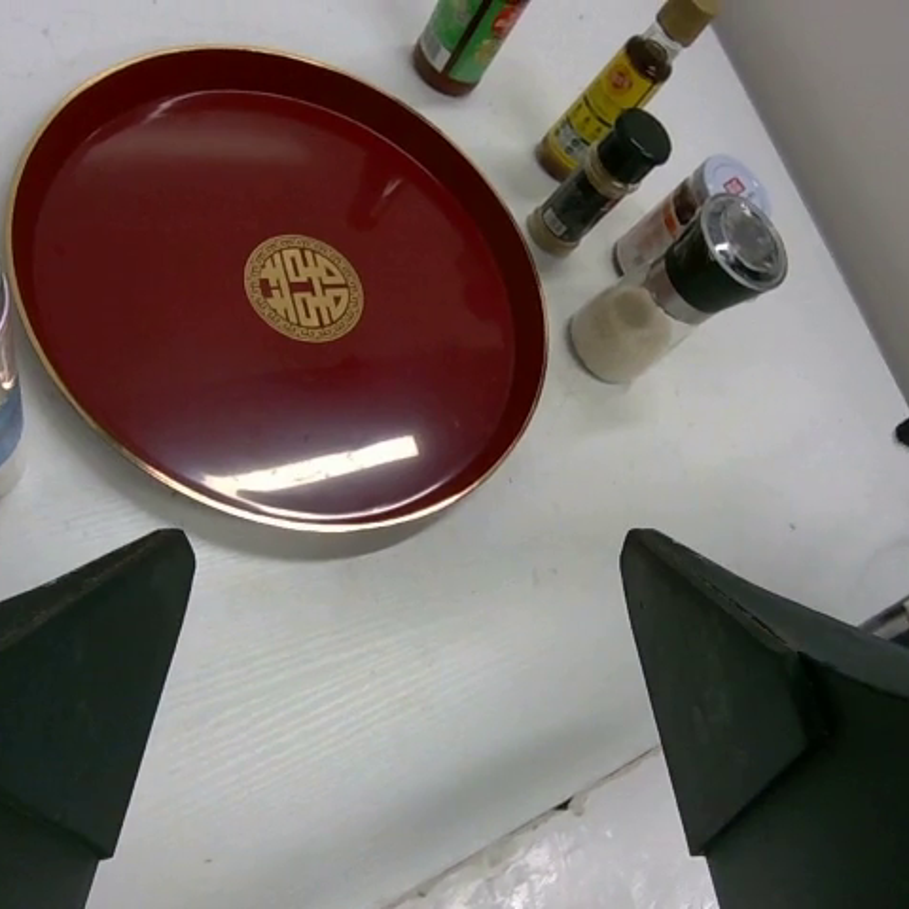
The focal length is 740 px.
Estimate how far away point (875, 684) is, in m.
0.068
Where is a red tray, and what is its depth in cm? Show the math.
Pixel: (275, 285)
Edge pixels: (21, 162), (529, 416)
Apparent span = √((529 - 21)² + (416 - 162)²) = 568 px
Physical span ≈ 29.7 cm
Distance = focal length · physical span / apparent span = 740 · 29.7 / 568 = 38.7 cm
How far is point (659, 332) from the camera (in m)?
0.457
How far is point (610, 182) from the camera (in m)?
0.463
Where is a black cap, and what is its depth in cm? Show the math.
Pixel: (637, 146)
Edge pixels: (608, 173), (659, 122)
Apparent span = √((659 - 608)² + (173 - 122)²) = 72 px
Physical span ≈ 4.3 cm
Distance = focal length · physical span / apparent span = 740 · 4.3 / 72 = 44.2 cm
